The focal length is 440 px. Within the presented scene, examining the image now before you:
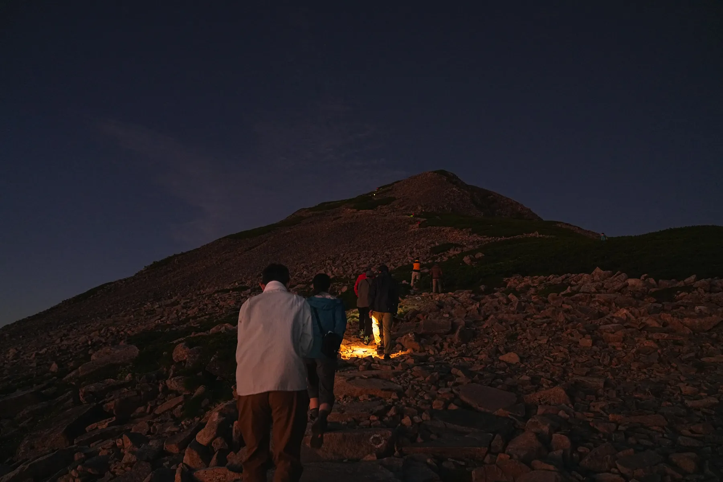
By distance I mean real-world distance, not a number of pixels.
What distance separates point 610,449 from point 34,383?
23.9 metres

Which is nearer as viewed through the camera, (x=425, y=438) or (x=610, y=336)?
(x=425, y=438)

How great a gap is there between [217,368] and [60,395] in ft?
28.1

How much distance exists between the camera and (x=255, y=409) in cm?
501

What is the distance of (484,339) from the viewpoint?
13883 mm

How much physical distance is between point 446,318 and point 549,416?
8.10m

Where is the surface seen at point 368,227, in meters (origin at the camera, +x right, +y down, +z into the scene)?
(0.98, -1.94, 61.50)

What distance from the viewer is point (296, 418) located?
198 inches

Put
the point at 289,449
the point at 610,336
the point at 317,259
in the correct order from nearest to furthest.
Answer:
the point at 289,449 → the point at 610,336 → the point at 317,259

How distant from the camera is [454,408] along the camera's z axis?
329 inches

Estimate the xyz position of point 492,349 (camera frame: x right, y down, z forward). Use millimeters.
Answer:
(3709, 3071, 12469)

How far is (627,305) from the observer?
13.8 meters

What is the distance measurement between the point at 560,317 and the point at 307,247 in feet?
140

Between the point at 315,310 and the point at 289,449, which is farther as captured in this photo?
the point at 315,310

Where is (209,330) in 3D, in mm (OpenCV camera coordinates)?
(-8118, 4772, 23469)

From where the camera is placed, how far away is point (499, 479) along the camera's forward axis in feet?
19.8

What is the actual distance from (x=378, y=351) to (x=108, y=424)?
8791 mm

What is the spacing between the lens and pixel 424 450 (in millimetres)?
6910

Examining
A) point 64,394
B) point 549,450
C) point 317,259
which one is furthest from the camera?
point 317,259

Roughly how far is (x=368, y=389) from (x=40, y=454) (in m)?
10.6

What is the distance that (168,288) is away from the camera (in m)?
48.0

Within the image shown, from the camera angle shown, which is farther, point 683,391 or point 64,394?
point 64,394

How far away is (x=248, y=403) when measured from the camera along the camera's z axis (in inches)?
198
